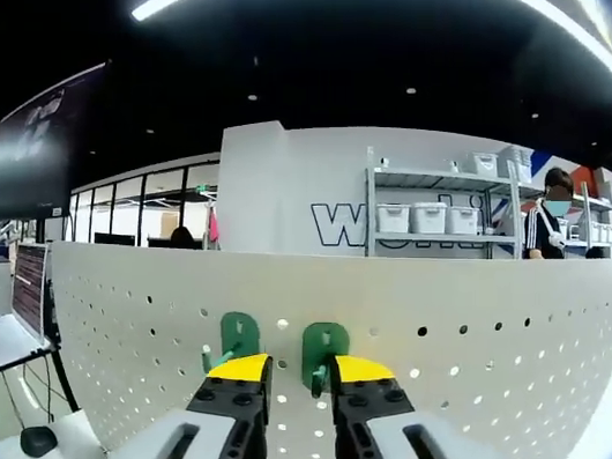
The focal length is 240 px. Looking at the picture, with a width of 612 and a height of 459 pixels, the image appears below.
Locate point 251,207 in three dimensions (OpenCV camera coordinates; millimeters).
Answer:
(-599, -243, 2627)

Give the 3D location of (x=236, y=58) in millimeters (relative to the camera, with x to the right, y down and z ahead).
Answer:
(-662, -1693, 1899)

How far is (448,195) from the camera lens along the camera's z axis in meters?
2.340

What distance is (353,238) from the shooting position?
8.329 feet

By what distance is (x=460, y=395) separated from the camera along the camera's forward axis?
0.101 meters

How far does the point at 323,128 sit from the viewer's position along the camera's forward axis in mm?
2719

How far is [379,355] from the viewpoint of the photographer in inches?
4.51

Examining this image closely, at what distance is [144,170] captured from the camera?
3.650m

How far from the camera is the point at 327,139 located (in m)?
2.688

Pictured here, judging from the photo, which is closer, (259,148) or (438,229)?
(438,229)

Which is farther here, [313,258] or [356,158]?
[356,158]

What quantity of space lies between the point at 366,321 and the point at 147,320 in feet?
0.507

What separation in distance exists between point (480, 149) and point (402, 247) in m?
1.672

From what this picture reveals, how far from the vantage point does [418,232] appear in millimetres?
1899

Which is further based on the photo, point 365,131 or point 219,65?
point 365,131

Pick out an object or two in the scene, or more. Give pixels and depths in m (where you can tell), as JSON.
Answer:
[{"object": "person", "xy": [552, 217]}, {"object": "plate", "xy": [468, 350], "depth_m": 0.104}]

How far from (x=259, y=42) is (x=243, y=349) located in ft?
7.982

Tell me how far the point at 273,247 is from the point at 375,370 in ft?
8.285
